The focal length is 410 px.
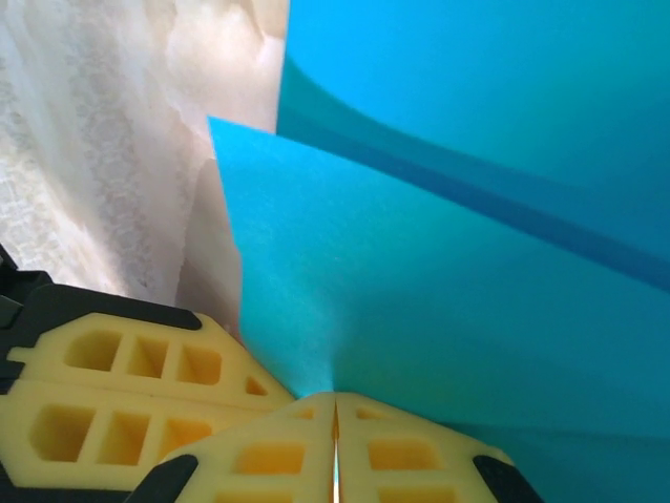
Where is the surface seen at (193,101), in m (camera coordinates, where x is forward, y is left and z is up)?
(0.092, 0.032, 0.034)

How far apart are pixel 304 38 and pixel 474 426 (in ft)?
0.231

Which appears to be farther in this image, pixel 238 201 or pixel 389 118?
pixel 238 201

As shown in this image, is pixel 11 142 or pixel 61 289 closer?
pixel 61 289

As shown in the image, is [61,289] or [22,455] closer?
[22,455]

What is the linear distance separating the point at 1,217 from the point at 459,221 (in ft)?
1.064

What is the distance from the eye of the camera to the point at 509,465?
6.0 cm

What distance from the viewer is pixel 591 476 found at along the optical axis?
6.0cm

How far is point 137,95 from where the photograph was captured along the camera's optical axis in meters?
0.107

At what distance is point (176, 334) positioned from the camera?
101mm

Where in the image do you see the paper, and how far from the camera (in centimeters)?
(440,272), 6.3 centimeters

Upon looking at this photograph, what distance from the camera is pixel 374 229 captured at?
0.068 m

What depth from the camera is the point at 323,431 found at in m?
0.071

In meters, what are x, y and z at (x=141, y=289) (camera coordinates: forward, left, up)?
(0.154, 0.073, -0.014)

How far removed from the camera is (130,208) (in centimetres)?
13.4

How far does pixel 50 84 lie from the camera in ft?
0.465

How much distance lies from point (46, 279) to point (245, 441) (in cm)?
9.8

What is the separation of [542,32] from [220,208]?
76mm
